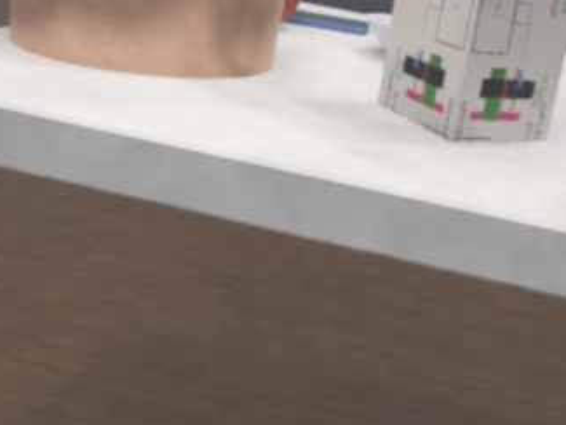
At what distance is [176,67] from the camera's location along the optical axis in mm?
419

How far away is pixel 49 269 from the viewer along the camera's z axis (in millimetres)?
1486

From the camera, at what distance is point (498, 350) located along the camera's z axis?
136.0 centimetres

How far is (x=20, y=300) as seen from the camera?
1.374m

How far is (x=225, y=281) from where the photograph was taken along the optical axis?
59.36 inches
